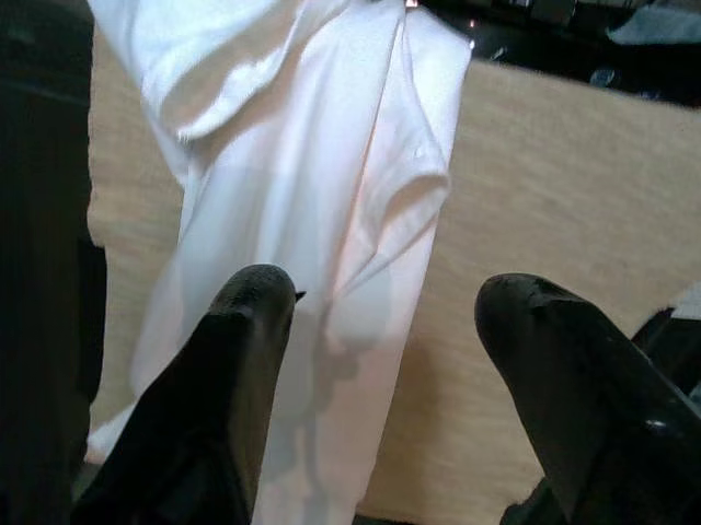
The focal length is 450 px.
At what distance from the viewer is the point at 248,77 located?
161 mm

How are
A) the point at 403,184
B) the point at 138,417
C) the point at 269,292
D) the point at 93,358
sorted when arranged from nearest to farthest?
the point at 138,417 < the point at 269,292 < the point at 403,184 < the point at 93,358

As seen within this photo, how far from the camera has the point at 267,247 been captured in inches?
7.22

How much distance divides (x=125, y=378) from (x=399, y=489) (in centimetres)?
17.2

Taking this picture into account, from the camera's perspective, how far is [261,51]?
0.157 m

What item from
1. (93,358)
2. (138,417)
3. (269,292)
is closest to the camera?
(138,417)

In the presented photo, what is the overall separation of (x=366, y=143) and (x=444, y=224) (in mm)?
50

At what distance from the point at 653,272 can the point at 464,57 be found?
0.435 ft

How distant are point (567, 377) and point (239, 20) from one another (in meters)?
0.145

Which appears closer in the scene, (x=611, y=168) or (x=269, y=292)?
(x=269, y=292)

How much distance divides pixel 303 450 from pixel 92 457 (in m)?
0.142

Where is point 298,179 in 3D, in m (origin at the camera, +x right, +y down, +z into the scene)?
(-0.021, -0.031, 0.176)

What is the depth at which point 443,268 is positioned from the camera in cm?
20.1

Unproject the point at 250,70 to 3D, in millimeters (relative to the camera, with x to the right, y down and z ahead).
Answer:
(-37, -68, 160)

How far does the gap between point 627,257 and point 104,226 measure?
0.238 metres

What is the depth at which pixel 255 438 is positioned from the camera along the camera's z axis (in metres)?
0.069

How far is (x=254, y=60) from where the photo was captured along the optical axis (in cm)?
15.9

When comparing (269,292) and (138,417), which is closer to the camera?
(138,417)

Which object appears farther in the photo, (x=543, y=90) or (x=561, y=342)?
(x=543, y=90)

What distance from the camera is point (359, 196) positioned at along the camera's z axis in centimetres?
18.0

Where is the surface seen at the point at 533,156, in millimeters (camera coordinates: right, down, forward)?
(74, -41, 180)

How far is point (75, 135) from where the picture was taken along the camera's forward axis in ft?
0.609

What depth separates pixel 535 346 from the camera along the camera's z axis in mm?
78
